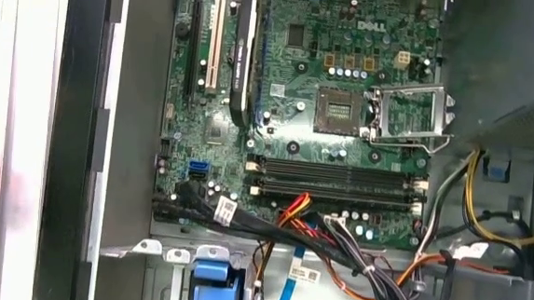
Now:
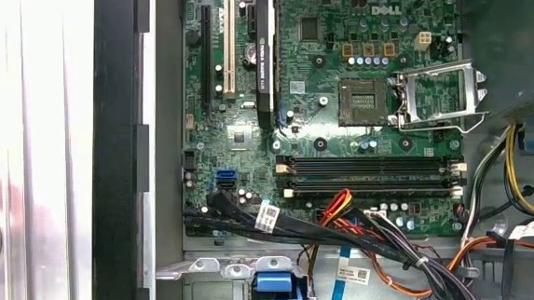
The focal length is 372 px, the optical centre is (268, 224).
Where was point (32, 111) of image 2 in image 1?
[19, 82]
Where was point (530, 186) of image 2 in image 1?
[489, 211]
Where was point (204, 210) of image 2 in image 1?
[173, 197]
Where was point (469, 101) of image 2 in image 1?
[437, 122]
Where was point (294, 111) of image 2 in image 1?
[272, 112]
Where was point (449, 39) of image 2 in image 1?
[427, 62]
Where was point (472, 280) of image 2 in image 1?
[418, 294]
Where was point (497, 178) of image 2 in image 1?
[458, 199]
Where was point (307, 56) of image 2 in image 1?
[290, 61]
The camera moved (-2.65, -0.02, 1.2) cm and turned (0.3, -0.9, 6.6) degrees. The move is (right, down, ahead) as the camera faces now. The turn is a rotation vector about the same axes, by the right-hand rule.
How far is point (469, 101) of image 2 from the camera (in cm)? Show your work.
Same point in image 1: (437, 122)
Lens distortion: small
With the camera's turn undone = (437, 122) rotated by (-0.3, 0.9, -6.6) degrees = (431, 104)
Disparity in x = 431 − 469 = -38 px
Pixels from centre = 431 − 268 = 163 px
Depth = (focal length × move right − pixels from centre × move ahead) ÷ disparity = (372 × (-2.65) − 163 × 1.2) ÷ (-38) = (-985.8 − 195.6) ÷ (-38) = -1181.4 ÷ (-38) = 31.1 cm
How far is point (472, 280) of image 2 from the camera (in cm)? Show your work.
Same point in image 1: (418, 294)
Lens distortion: small
With the camera's turn undone = (418, 294) rotated by (-0.3, 0.9, -6.6) degrees = (432, 278)
Disparity in x = 432 − 472 = -40 px
Pixels from centre = 432 − 268 = 164 px
Depth = (focal length × move right − pixels from centre × move ahead) ÷ disparity = (372 × (-2.65) − 164 × 1.2) ÷ (-40) = (-985.8 − 196.8) ÷ (-40) = -1182.6 ÷ (-40) = 29.6 cm
